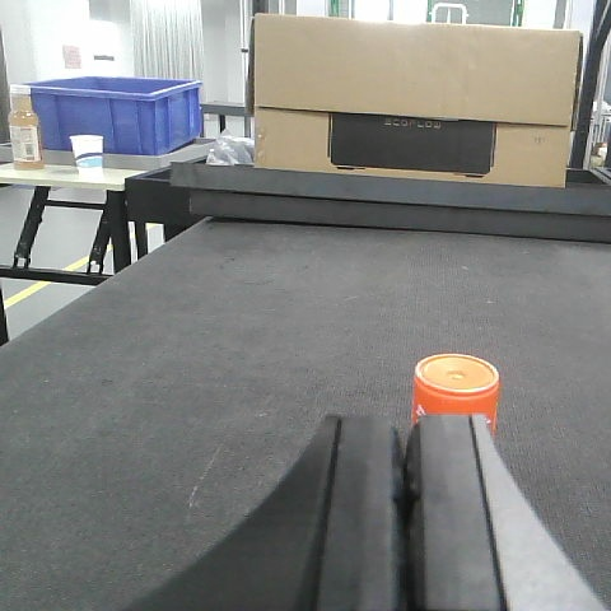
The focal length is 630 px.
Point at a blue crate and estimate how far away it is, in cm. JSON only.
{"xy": [116, 113], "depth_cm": 140.9}
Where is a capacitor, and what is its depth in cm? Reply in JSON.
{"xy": [457, 388], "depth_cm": 32.4}
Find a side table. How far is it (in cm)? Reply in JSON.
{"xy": [51, 172], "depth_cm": 135.4}
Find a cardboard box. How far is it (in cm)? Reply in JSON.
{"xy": [414, 103], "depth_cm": 88.2}
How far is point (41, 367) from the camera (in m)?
0.488
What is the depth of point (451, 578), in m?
0.071
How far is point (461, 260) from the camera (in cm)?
79.5
